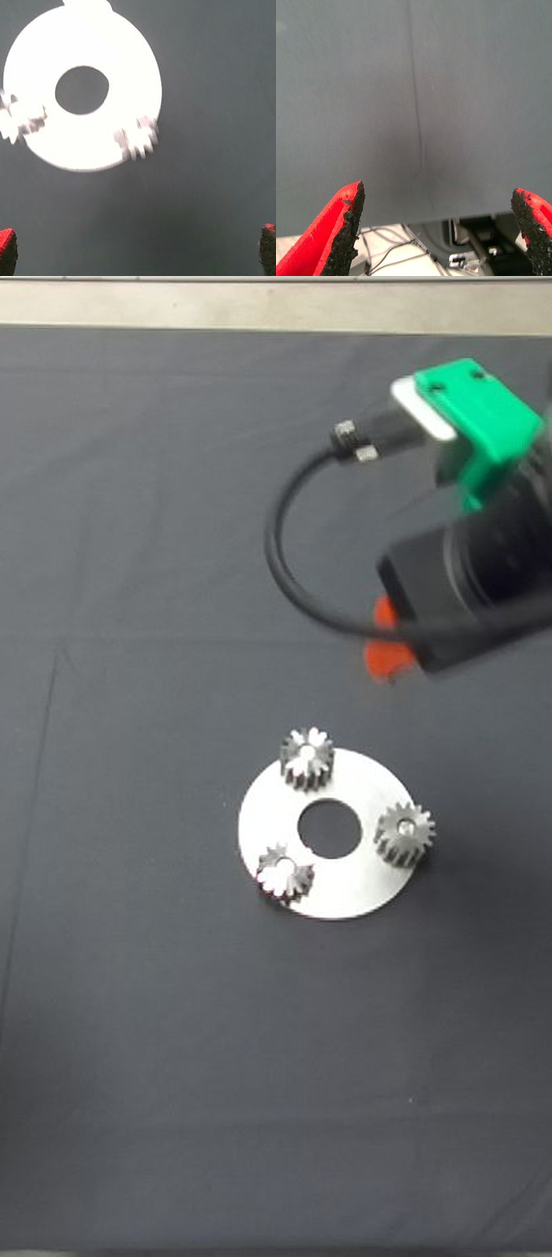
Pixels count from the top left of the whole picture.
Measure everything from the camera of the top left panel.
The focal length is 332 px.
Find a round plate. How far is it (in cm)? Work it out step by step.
Position in the image: (82, 92)
Edge pixels: (27, 141), (138, 30)
Size in pixels = sqrt((138 - 27)^2 + (141 - 30)^2) = 157 px
True size ≈ 14.2 cm
Depth = focal length * true size / size in pixels = 332 * 14.2 / 157 = 30.0 cm
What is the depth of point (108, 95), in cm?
30.0
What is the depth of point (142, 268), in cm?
32.3
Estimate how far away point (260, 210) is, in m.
0.316
